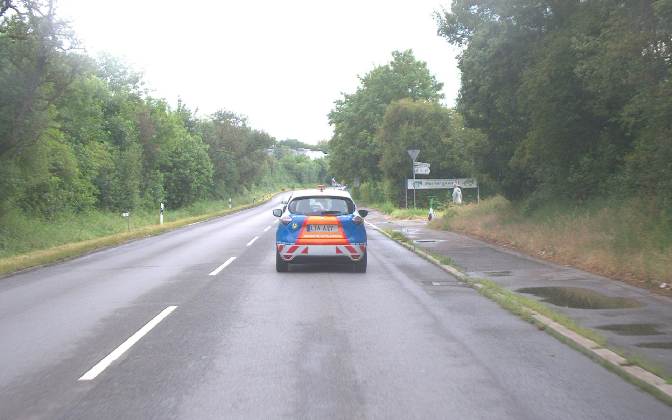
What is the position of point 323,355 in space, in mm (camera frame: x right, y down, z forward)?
(-95, 1360, 10980)

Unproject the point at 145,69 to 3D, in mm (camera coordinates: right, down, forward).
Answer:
(-11038, -7937, 70392)

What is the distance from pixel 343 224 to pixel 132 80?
5127 centimetres

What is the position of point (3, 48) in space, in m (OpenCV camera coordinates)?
(-9.66, -4.57, 35.04)

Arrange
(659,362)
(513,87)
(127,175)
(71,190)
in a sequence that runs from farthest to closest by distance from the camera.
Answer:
(127,175), (71,190), (513,87), (659,362)

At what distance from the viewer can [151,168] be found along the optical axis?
6094 centimetres

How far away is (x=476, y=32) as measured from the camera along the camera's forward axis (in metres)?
37.4

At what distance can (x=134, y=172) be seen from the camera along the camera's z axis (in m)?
60.3

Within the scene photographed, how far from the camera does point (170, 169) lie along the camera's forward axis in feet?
247

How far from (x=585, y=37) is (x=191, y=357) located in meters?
19.0

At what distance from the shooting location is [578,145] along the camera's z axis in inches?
1107

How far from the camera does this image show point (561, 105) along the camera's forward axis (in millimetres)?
26825

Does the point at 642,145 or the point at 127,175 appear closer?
the point at 642,145

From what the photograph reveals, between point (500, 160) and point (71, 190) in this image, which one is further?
point (71, 190)

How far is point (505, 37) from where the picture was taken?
31.9 m

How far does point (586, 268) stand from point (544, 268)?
0.96m

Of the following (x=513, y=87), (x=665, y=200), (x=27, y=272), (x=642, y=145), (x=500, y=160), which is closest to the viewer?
(x=665, y=200)

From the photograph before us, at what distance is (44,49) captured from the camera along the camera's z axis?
37686 millimetres

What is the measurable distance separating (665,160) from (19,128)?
1978 centimetres

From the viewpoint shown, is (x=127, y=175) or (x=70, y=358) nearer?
(x=70, y=358)

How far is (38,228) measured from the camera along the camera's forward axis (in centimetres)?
3871

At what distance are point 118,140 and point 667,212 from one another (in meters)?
41.1

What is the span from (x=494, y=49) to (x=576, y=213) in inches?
294
